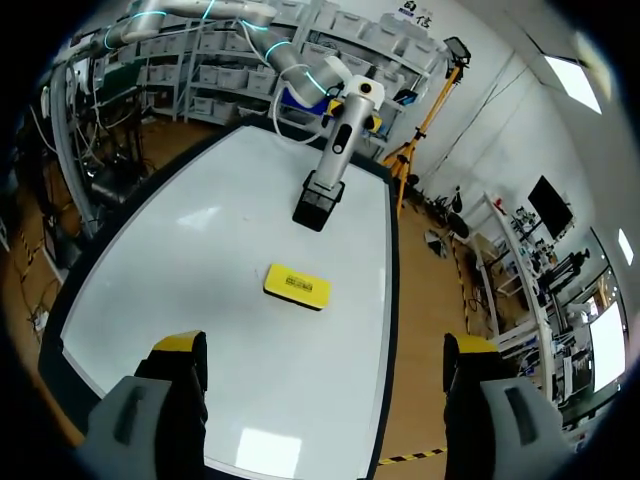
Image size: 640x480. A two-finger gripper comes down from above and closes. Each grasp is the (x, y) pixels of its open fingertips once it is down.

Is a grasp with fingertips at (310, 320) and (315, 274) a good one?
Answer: Yes

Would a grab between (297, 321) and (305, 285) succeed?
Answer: No

